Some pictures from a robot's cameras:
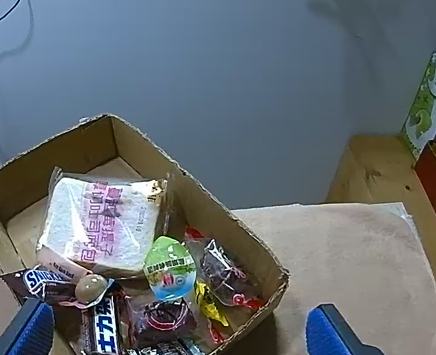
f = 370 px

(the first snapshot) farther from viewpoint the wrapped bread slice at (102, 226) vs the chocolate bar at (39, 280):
The wrapped bread slice.
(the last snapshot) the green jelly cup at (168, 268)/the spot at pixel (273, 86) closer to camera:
The green jelly cup at (168, 268).
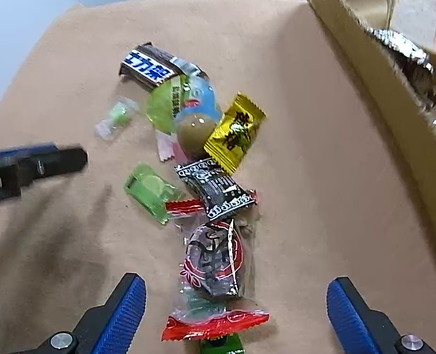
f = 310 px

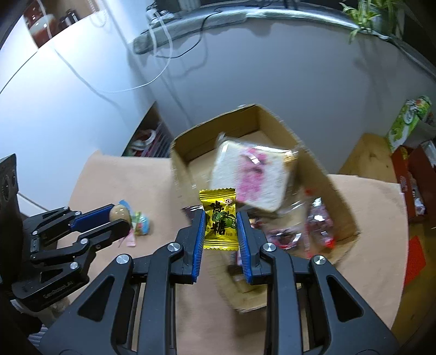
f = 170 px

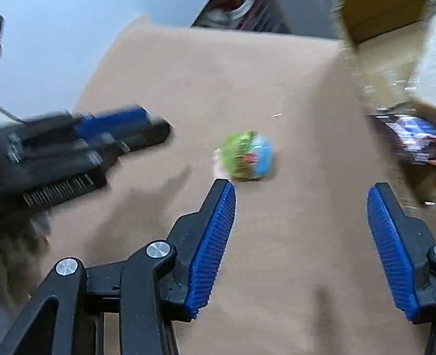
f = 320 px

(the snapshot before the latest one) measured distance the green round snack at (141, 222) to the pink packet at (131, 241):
5.0 cm.
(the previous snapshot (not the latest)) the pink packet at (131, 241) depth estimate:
25.3 cm.
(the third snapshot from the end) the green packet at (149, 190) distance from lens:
20.6 cm.
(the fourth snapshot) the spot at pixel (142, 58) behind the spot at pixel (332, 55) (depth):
13.6 cm.
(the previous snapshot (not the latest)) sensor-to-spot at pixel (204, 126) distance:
26.5 cm.
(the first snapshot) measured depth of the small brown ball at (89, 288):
27.1 cm.
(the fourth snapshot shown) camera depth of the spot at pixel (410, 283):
7.1 cm.
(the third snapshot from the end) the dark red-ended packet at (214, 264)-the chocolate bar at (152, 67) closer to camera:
The dark red-ended packet.
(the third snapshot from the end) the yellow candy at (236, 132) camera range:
18.8 cm.
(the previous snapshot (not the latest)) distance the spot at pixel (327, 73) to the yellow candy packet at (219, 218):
57.2 cm.
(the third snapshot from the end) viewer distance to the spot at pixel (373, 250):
15.3 cm.
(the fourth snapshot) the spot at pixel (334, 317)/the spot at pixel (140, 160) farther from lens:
The spot at pixel (140, 160).
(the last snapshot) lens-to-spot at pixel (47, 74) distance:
40.6 cm.
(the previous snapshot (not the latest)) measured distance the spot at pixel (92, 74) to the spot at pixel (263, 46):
54.8 cm.
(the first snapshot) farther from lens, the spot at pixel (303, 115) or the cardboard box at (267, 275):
The spot at pixel (303, 115).
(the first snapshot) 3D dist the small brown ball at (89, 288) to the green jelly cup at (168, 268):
6.5 cm.
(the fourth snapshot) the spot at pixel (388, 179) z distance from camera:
21.5 cm.
